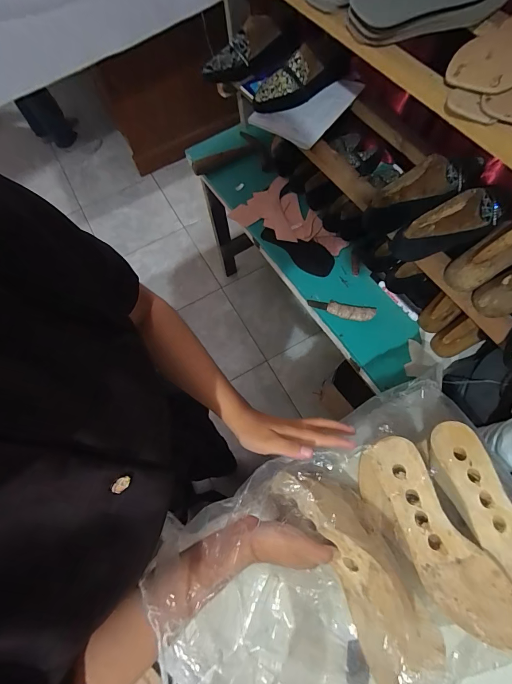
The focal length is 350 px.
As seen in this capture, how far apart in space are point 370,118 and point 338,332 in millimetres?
458

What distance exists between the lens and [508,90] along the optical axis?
375 mm

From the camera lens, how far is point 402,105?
73.0cm

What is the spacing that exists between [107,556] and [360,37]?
60.1 cm

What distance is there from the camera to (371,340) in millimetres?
754

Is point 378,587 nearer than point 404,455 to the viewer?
Yes

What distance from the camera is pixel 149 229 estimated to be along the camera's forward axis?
5.582 feet

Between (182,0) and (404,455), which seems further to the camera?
(182,0)

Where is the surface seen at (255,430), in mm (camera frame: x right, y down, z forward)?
(-1, 108, 422)

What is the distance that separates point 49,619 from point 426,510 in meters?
0.387

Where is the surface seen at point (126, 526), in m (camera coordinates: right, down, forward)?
(-0.098, 0.139, 0.262)

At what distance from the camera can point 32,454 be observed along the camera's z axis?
201 mm

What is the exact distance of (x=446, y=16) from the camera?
1.375 feet

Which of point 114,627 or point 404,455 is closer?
point 114,627

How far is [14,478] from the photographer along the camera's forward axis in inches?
7.63

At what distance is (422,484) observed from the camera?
41.7 cm

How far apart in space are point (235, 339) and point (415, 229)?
100.7cm

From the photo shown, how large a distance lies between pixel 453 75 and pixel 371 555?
531mm

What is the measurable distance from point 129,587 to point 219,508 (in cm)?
16.1

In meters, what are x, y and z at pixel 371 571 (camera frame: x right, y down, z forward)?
(0.129, 0.256, 0.387)

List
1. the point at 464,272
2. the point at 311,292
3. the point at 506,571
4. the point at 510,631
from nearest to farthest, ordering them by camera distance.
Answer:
the point at 510,631
the point at 506,571
the point at 464,272
the point at 311,292

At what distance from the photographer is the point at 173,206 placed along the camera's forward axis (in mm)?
1708

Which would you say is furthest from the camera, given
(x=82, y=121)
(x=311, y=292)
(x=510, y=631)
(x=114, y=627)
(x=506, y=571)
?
(x=82, y=121)
